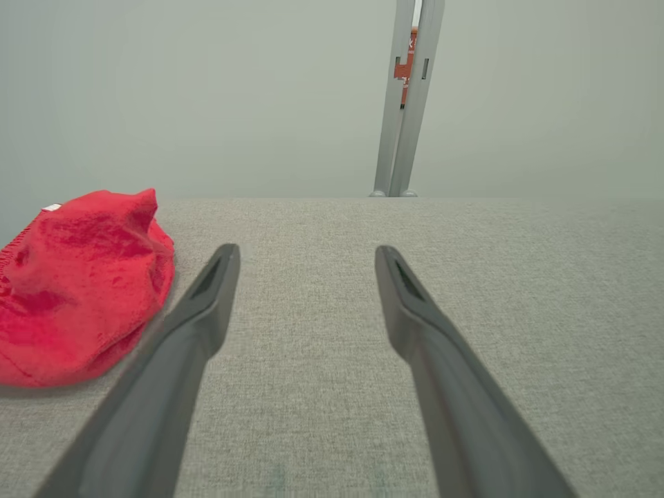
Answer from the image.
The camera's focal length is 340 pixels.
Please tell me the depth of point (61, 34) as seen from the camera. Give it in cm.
50.2

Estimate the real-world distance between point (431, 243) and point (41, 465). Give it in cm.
32.1

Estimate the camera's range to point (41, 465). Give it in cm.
15.2

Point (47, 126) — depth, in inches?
22.7

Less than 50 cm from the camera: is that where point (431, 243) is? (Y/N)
Y.

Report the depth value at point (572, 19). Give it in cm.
59.6

